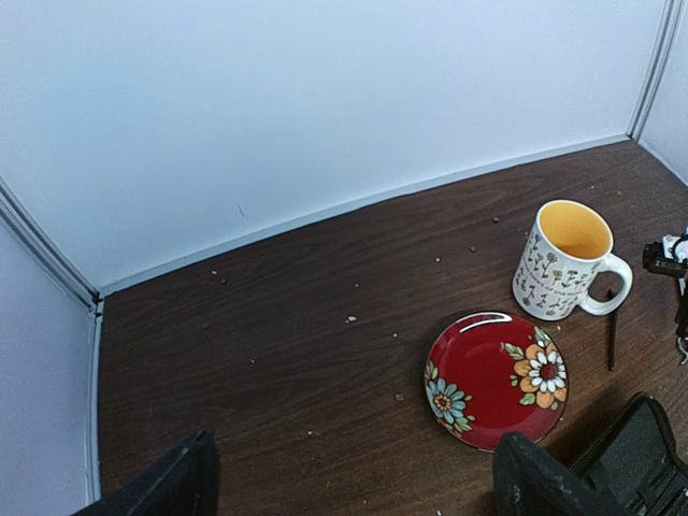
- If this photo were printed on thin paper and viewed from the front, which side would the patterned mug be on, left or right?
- Right
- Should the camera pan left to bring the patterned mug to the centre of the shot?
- No
